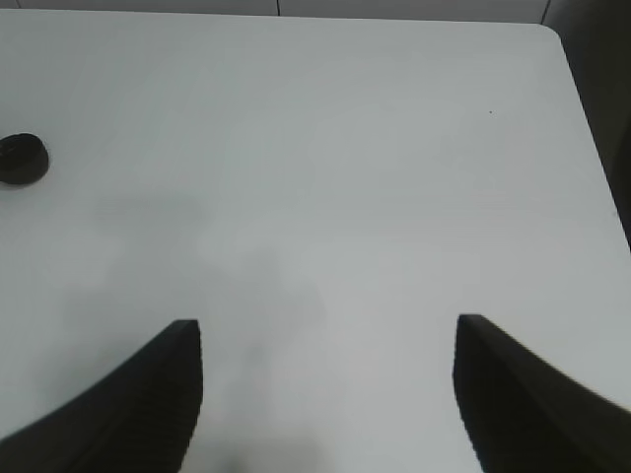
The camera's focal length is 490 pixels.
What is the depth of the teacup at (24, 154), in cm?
45.2
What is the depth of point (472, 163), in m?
0.468
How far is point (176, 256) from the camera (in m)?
0.397
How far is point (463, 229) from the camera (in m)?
0.422
